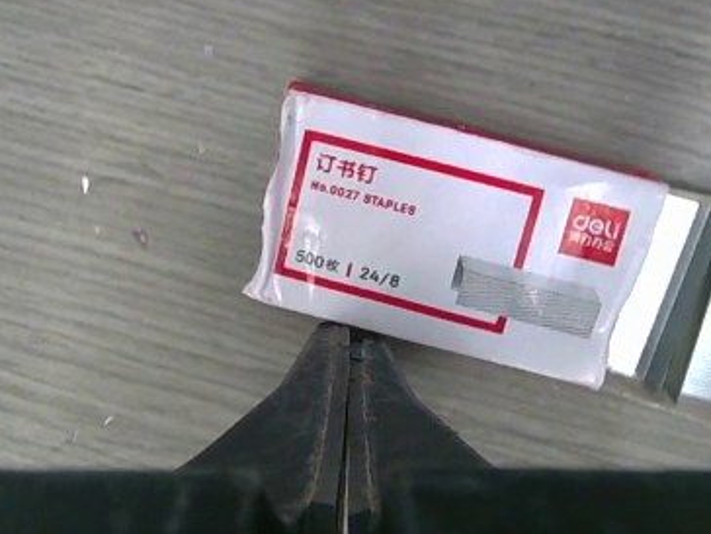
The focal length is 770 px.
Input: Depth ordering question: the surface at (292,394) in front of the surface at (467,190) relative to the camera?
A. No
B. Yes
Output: B. Yes
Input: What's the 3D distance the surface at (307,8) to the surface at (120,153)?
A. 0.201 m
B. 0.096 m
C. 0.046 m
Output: C. 0.046 m
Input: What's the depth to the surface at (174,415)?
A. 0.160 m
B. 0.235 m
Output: A. 0.160 m
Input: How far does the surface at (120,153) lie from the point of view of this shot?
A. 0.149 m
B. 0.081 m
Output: A. 0.149 m
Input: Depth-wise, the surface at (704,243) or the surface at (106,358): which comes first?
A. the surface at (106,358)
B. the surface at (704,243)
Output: B. the surface at (704,243)
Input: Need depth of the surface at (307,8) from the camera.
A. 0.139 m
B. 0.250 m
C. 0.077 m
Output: A. 0.139 m
